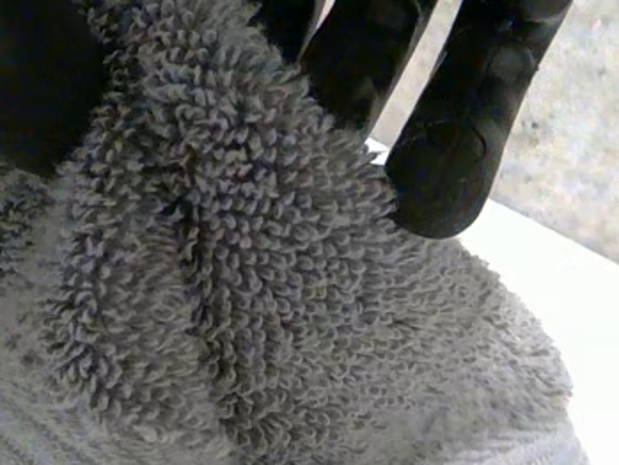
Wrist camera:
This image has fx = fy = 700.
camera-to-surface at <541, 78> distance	64.7 cm
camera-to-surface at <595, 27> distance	62.6 cm
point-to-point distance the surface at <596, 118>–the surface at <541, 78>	5.7 cm
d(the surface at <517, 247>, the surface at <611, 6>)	21.7 cm
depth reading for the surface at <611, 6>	61.8 cm
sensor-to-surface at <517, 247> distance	60.0 cm
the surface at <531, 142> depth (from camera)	66.5 cm
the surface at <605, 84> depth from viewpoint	63.4 cm
